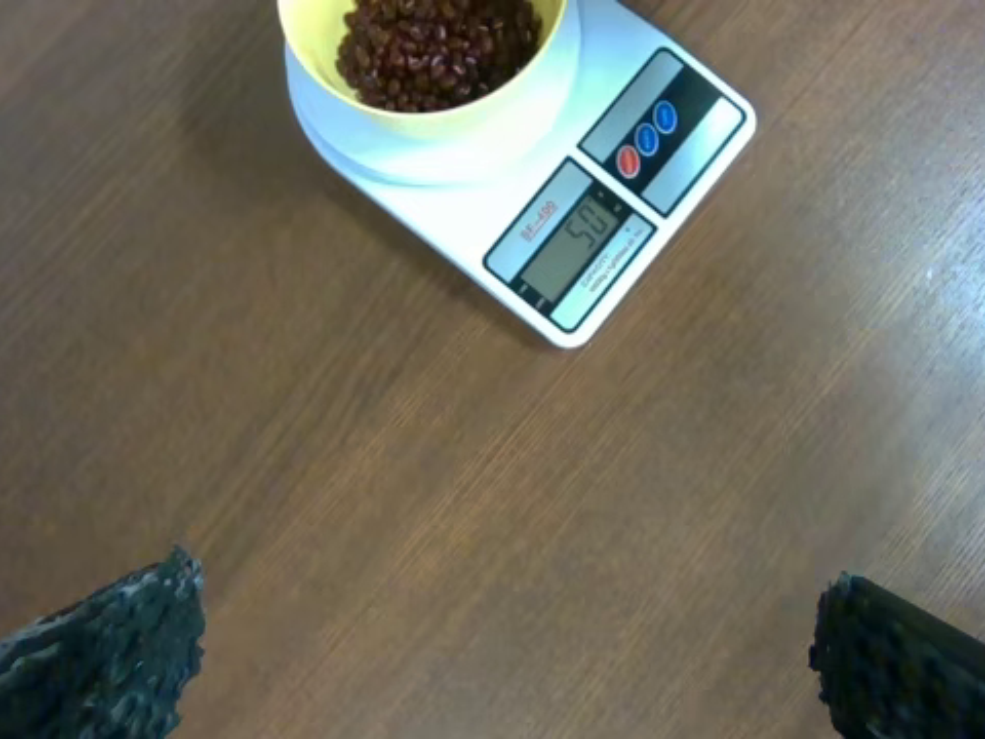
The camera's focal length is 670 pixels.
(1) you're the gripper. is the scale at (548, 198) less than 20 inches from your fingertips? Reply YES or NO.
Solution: YES
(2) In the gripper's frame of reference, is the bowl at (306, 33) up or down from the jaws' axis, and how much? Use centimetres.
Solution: 7.7 centimetres up
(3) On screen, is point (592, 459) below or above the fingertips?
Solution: above
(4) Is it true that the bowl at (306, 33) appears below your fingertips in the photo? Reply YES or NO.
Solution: NO
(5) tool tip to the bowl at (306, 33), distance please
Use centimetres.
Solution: 27.0 centimetres
